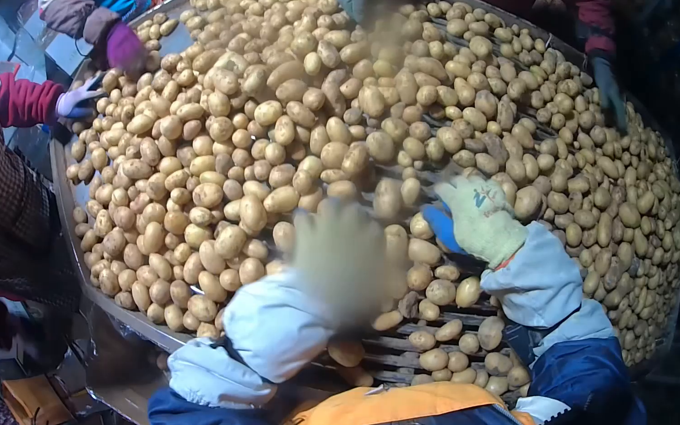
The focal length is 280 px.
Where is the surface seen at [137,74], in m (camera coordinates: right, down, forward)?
(-0.509, -0.345, 0.500)

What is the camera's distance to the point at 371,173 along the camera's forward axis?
0.47m

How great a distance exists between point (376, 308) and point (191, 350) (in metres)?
0.28

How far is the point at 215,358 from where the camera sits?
25.4cm

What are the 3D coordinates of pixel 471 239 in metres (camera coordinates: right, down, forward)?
(0.166, 0.036, 0.323)

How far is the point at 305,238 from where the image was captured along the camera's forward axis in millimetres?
398

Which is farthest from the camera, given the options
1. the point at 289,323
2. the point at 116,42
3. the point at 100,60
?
the point at 100,60

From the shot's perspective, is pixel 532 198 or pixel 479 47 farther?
pixel 479 47

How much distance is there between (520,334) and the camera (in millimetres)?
288

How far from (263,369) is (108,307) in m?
0.39

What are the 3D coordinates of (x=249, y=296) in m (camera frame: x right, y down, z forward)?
(-0.104, 0.099, 0.304)

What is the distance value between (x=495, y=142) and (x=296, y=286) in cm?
44.3

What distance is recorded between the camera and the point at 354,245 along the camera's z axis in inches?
16.25

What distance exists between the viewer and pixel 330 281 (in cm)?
40.8

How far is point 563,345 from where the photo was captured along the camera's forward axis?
0.23 meters

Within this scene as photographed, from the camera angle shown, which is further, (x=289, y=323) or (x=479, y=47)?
(x=479, y=47)

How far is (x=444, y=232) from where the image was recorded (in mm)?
364

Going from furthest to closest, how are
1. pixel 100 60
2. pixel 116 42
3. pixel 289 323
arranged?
pixel 100 60 > pixel 116 42 > pixel 289 323

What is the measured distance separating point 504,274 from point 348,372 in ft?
0.91

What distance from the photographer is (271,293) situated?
30.3 cm

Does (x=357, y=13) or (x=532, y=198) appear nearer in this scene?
(x=532, y=198)

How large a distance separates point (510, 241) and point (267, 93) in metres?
0.46

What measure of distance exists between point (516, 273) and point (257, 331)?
29.4 cm
